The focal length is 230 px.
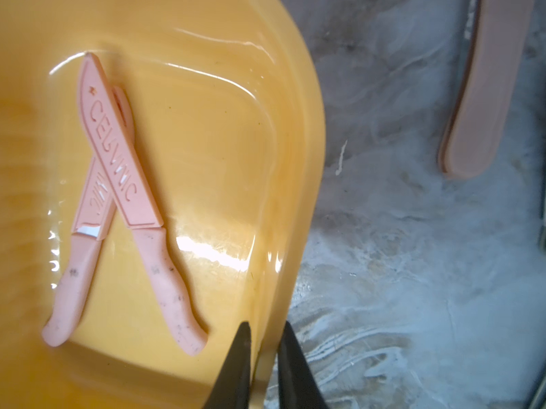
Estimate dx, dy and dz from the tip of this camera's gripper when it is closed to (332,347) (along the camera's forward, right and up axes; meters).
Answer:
(0.062, 0.043, -0.040)

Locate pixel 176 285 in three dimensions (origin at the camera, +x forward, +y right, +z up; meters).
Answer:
(0.138, -0.059, -0.046)

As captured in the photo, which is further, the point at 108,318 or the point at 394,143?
the point at 108,318

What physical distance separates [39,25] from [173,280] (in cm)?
13.5

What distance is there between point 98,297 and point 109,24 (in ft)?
0.50

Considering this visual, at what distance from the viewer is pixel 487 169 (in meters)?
0.13

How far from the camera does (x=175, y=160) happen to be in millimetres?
127

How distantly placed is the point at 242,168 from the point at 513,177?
5.71 inches

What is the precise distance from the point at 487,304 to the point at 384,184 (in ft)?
0.32

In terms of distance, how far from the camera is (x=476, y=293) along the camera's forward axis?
0.468 feet

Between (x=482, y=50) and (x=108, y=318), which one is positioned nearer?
(x=482, y=50)

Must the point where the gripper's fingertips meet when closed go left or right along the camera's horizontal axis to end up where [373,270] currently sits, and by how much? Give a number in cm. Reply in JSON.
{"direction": "right", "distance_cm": 6.4}

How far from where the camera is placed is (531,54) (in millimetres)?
113

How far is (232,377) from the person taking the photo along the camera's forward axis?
6.6 cm

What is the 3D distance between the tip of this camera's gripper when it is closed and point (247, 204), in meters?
0.06

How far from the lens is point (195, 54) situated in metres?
0.11

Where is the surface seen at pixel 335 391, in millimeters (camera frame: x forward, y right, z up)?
(165, 44, -124)

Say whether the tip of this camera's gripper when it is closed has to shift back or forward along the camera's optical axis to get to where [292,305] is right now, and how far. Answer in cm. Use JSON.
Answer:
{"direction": "forward", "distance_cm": 5.7}

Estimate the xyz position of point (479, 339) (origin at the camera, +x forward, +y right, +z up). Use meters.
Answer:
(0.149, 0.130, -0.080)

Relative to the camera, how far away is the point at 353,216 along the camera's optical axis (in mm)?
136

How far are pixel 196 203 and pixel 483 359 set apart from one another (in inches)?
8.00

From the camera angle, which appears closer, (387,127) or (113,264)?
(387,127)

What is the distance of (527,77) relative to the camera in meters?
0.12

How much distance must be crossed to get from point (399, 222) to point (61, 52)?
20.1 cm

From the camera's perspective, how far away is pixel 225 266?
0.14 meters
